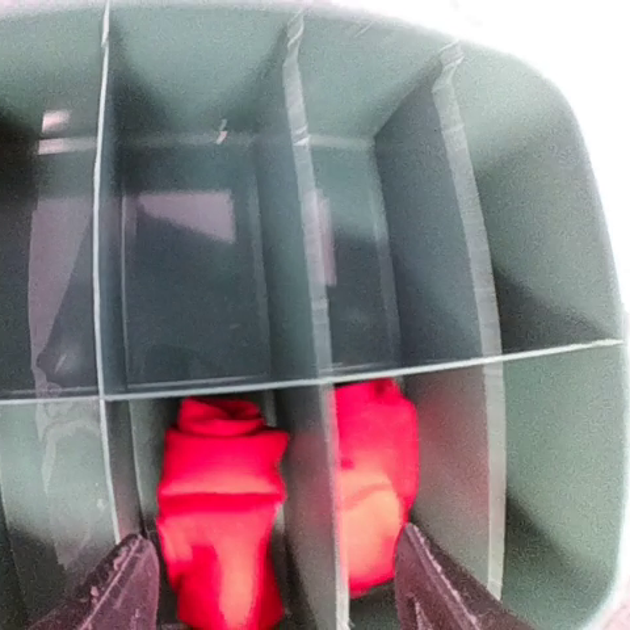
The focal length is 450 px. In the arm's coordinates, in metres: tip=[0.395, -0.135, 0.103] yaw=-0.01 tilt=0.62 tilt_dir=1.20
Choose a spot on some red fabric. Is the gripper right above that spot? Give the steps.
Red fabric: pixel (222, 491)
Where the gripper would land: (238, 501)
Gap right in the image ≈ -0.005 m
Gap up in the image ≈ 0.004 m
Image right, in the arm's axes = (cos(yaw), sin(yaw)) = (cos(-0.01), sin(-0.01)) = (1.000, -0.010)
Image up, in the arm's axes = (-sin(yaw), cos(yaw)) = (0.010, 1.000)
Move = gap right × image right + gap up × image up = -0.005 × (1.000, -0.010) + 0.004 × (0.010, 1.000) = (-0.005, 0.004) m
New position = tip + move = (0.395, -0.135) + (-0.005, 0.004) = (0.390, -0.131) m
Length of the move = √((-0.005)² + 0.004²) = 0.006 m
Lined up (within 0.02 m)? 0.006 < 0.02, so yes
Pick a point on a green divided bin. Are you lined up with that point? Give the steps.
Green divided bin: pixel (129, 209)
Where the gripper would land: (238, 501)
Gap right in the image ≈ -0.039 m
Gap up in the image ≈ 0.112 m
Image right, in the arm's axes = (cos(yaw), sin(yaw)) = (cos(-0.01), sin(-0.01)) = (1.000, -0.010)
Image up, in the arm's axes = (-sin(yaw), cos(yaw)) = (0.010, 1.000)
Move = gap right × image right + gap up × image up = -0.039 × (1.000, -0.010) + 0.112 × (0.010, 1.000) = (-0.038, 0.112) m
New position = tip + move = (0.395, -0.135) + (-0.038, 0.112) = (0.357, -0.023) m
Length of the move = √((-0.038)² + 0.112²) = 0.118 m
Lined up (within 0.02 m)? 0.118 ≥ 0.02, so no
